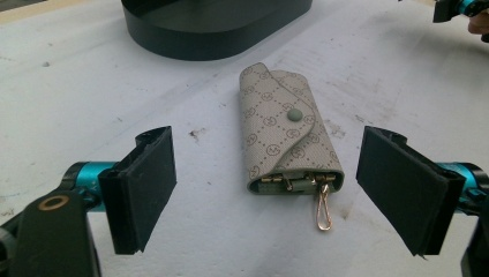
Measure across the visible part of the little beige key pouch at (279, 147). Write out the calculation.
Actual size ≈ 5.8 cm
Endpoints: (245, 150), (330, 143)
Apparent size = √((330 − 245)² + (150 − 143)²) = 85 px
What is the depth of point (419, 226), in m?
0.07
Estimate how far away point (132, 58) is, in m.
0.24
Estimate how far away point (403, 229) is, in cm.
7.9
